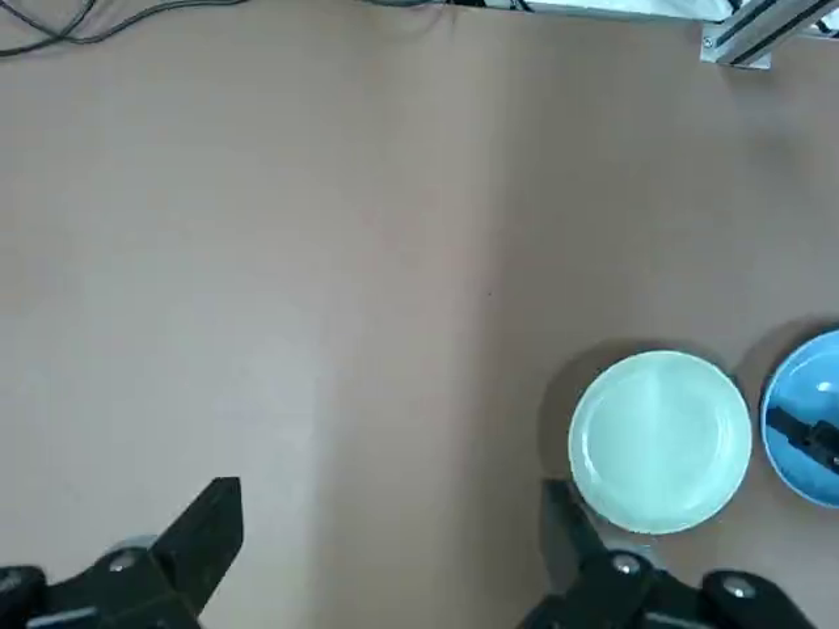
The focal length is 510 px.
<question>Quick check: is the green plate at (660, 440) more than 4 inches wide?
(a) No (b) Yes</question>
<answer>(b)</answer>
<question>In the photo, does the green plate at (660, 440) lie right or left of the blue plate at (816, 380)?
(a) left (b) right</question>
<answer>(a)</answer>
